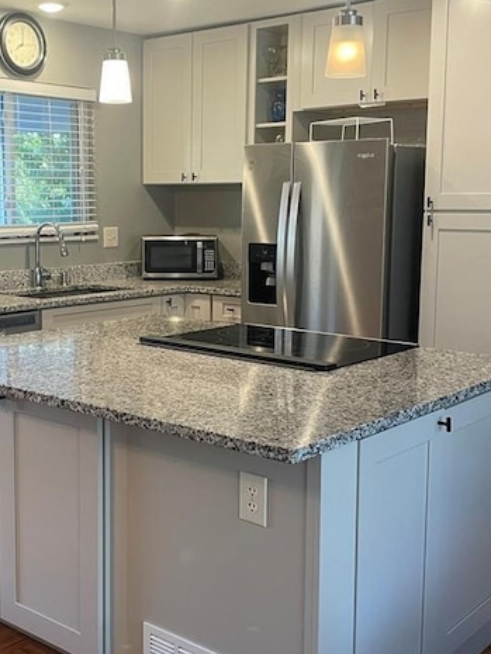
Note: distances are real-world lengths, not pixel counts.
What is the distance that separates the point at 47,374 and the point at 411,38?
9.10 feet

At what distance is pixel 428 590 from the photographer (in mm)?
2301

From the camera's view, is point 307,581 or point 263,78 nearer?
point 307,581

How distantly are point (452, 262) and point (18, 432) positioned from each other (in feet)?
7.63

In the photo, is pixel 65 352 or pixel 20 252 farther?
pixel 20 252

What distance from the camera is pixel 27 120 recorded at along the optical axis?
478 centimetres

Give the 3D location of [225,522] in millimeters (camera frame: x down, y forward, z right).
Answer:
(456, 2032, -48)

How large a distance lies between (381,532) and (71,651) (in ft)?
3.16

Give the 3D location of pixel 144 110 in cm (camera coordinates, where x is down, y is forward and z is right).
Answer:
(-136, 540, -64)

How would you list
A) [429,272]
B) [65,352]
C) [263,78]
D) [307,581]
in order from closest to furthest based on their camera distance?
[307,581], [65,352], [429,272], [263,78]

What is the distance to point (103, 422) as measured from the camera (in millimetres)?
2221

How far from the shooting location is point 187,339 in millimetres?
2835

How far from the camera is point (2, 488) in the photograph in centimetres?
248

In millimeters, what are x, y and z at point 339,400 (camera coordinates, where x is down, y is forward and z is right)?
(174, 2101, 222)

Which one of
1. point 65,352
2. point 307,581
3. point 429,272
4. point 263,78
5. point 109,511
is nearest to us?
point 307,581

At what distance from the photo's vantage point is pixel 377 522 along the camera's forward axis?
205 centimetres

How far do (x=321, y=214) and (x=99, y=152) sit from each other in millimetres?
1673

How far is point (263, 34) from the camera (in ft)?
15.9

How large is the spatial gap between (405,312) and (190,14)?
6.58 ft

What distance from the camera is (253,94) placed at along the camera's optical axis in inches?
192

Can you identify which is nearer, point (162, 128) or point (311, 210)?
point (311, 210)

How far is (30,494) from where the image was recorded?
7.91 feet

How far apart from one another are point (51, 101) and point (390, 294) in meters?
2.27
